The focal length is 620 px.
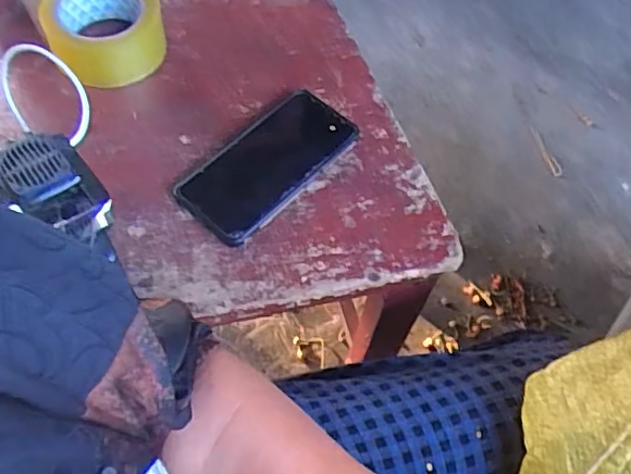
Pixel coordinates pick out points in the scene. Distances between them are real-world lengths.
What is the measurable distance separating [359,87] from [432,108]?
2.841ft

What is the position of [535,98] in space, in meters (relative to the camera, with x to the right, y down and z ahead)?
(0.558, -0.351, 1.577)

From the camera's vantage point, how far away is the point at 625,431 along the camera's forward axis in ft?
1.231

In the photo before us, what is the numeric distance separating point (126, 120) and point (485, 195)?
91.4 centimetres

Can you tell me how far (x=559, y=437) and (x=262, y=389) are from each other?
0.196 m

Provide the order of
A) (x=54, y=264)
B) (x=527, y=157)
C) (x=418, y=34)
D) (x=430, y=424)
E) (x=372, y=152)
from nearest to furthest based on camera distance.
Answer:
1. (x=54, y=264)
2. (x=430, y=424)
3. (x=372, y=152)
4. (x=527, y=157)
5. (x=418, y=34)

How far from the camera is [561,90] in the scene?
1611mm

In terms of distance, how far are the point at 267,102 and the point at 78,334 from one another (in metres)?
0.394

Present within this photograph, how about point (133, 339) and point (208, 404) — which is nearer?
point (133, 339)

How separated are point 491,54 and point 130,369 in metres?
1.627

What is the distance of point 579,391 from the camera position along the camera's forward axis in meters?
0.410

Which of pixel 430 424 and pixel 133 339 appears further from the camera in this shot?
pixel 430 424

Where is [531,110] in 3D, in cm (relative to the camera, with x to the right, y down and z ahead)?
(53.3, -31.3, 153.6)

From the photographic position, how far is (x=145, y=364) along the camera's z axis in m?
0.319

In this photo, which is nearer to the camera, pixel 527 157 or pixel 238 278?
pixel 238 278

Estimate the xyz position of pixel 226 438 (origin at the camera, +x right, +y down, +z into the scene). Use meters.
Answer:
(-0.050, 0.113, 0.349)

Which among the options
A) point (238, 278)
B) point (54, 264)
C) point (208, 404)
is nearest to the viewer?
point (54, 264)

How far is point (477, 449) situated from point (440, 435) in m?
0.027

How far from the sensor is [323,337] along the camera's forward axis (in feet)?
3.451

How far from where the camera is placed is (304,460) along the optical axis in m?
0.343

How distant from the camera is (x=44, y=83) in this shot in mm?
601

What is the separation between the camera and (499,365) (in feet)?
1.591

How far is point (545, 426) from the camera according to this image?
1.352 ft
